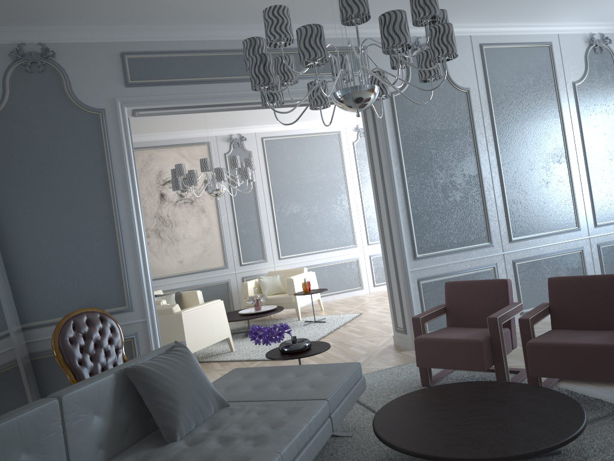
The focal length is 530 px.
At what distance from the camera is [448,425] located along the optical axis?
2217 mm

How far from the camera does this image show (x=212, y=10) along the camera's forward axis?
373 centimetres

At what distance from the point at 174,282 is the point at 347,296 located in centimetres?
263

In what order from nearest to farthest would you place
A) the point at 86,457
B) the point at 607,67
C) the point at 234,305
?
the point at 86,457 → the point at 607,67 → the point at 234,305

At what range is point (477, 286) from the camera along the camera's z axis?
3.57m

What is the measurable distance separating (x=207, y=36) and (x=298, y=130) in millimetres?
4140

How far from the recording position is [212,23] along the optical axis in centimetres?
394

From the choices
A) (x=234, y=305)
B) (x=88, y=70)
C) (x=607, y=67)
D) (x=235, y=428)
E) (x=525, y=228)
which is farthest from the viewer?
(x=234, y=305)

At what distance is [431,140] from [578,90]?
1782 millimetres

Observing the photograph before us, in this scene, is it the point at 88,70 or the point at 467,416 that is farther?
the point at 88,70

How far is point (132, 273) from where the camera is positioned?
376 cm

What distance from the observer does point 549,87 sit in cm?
510

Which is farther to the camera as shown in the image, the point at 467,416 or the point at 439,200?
the point at 439,200

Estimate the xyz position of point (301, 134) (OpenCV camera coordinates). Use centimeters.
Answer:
(-8, -133, 814)

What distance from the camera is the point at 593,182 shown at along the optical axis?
17.1 feet

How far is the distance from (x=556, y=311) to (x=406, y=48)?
1.95 meters

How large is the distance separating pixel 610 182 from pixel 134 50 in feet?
15.0

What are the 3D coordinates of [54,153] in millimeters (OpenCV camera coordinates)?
(-1728, -460, 3644)

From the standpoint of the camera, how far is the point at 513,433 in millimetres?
2048

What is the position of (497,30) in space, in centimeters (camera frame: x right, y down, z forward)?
(177, -177, 493)

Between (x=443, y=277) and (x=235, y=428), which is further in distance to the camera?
(x=443, y=277)

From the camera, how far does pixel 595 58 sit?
532 centimetres

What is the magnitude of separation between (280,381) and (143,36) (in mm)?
2664
